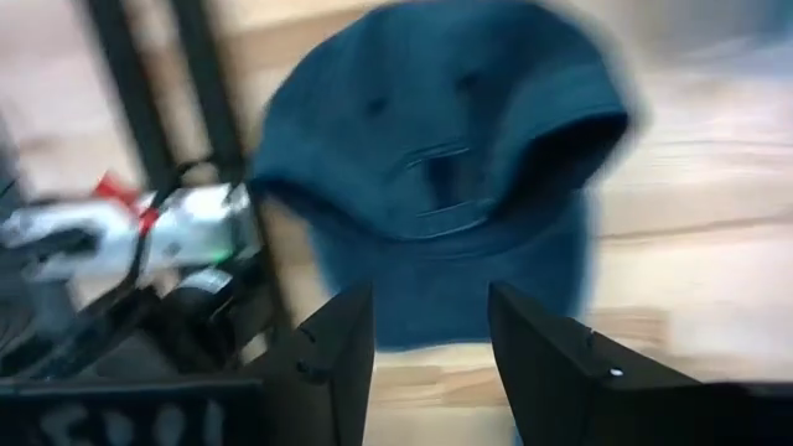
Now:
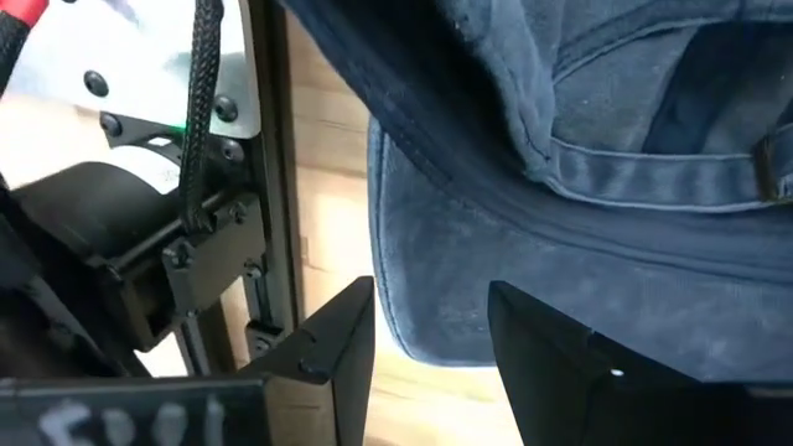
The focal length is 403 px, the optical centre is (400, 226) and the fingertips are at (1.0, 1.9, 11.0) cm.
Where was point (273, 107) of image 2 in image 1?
[263, 239]
